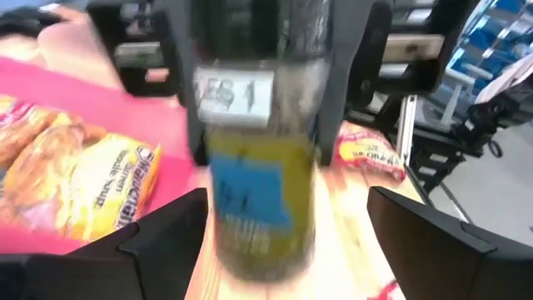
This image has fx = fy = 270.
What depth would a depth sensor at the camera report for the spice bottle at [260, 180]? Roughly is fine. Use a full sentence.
The range from the camera to the spice bottle at [260, 180] is 8 cm.

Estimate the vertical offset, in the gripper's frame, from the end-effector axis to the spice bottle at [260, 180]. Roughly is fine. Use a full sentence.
Seen from the wrist camera, the spice bottle at [260, 180] sits off the gripper axis vertically, at 2 cm up.

